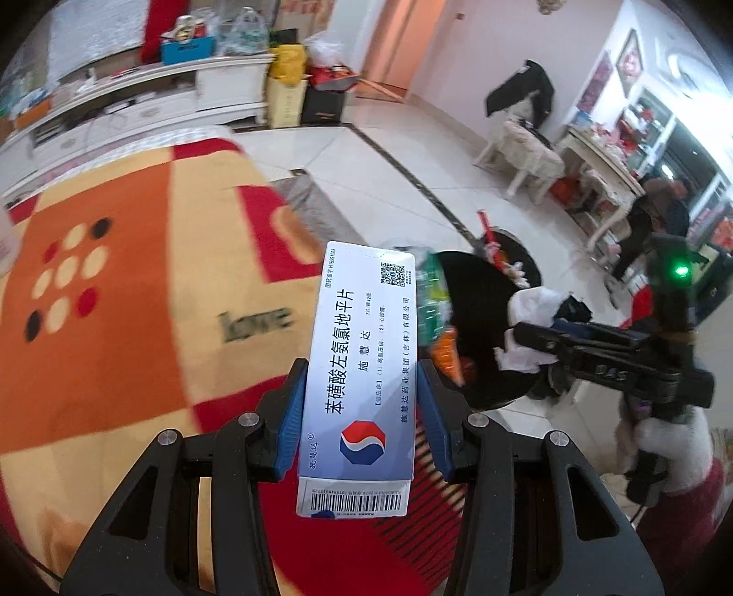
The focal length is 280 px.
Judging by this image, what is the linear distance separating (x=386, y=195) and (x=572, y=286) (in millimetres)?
1250

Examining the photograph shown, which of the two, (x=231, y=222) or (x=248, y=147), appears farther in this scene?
(x=248, y=147)

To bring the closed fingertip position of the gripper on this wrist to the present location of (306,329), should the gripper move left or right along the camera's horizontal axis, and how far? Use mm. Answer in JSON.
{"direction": "left", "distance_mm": 44}

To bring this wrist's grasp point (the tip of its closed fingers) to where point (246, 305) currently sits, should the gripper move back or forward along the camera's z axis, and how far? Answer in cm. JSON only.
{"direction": "forward", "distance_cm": 7.9}

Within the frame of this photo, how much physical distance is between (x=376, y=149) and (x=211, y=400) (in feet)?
5.670

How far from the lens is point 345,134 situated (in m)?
1.601

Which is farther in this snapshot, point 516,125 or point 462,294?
point 516,125

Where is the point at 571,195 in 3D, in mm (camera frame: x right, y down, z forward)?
(2257, -1128, 2290)

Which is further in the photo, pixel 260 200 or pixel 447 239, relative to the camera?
pixel 447 239

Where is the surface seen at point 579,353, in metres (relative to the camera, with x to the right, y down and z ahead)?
(0.132, 0.033, 0.133)

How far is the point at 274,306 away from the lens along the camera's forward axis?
0.217 m

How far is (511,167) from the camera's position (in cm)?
195.9

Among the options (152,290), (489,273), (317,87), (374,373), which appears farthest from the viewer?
(317,87)

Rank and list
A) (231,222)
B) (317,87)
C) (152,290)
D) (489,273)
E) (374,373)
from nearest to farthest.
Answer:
(374,373) → (152,290) → (231,222) → (489,273) → (317,87)

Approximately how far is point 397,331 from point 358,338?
0.017 metres

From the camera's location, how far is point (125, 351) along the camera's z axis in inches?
6.09

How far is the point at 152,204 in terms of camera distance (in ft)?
0.786

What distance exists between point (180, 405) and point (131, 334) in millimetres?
72

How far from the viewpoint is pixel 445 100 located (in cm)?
235.8

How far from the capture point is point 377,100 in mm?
2419

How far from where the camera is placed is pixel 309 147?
4.500 feet

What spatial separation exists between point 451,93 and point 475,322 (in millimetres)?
2955

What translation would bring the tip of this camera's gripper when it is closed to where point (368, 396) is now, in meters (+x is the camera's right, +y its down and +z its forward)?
(0.002, 0.003, -0.025)

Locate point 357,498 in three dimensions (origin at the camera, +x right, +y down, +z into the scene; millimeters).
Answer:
(-2, 75, 88)

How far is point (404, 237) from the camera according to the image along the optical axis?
3.653 feet

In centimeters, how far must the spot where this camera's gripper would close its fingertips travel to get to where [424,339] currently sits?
13.9

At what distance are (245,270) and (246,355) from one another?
0.078m
